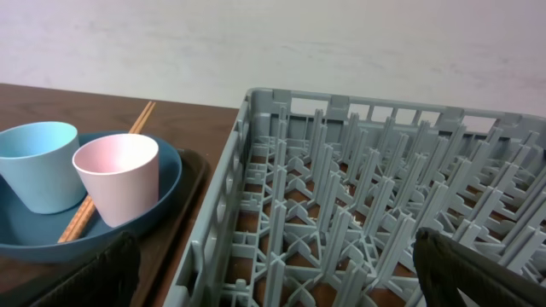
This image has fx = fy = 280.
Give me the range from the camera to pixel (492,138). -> I'd say 0.456 meters.
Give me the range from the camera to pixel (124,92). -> I'd say 0.626 meters.
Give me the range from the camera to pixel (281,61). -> I'd say 0.565 meters.
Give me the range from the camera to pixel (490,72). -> I'd say 0.542 meters.
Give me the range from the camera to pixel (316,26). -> I'd say 0.527 meters.
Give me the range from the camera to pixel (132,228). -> I'd say 0.267 meters.
